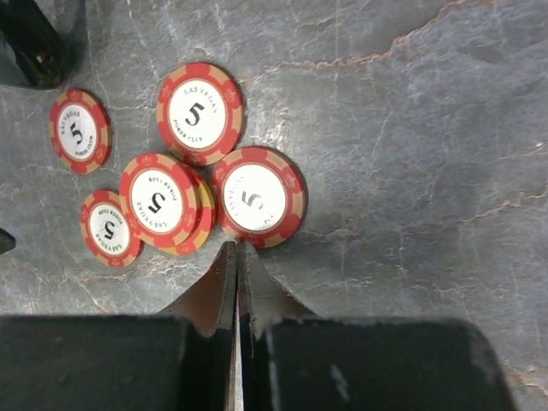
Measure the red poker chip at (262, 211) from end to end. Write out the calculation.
True size ≈ 3.9 cm
Edge pixels: (253, 146), (267, 247)
Size in the image = √((267 - 253)² + (247 - 146)²) = 102 px
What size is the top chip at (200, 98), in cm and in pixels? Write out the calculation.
True size ≈ 3.9 cm
Edge pixels: (200, 62), (200, 165)
Size in the image = 165 - 62 = 103 px
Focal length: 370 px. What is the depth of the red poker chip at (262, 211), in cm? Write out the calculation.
Depth = focal length · true size / size in the image = 370 · 3.9 / 102 = 14.1 cm
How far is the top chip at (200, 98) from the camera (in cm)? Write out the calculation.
Depth = focal length · true size / size in the image = 370 · 3.9 / 103 = 14.0 cm
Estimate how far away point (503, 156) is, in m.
0.107
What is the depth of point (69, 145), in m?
0.182
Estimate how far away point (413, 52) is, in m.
0.111
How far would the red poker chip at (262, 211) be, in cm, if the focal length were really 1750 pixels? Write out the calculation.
Depth = focal length · true size / size in the image = 1750 · 3.9 / 102 = 66.9 cm
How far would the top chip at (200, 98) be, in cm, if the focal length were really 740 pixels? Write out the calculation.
Depth = focal length · true size / size in the image = 740 · 3.9 / 103 = 28.0 cm
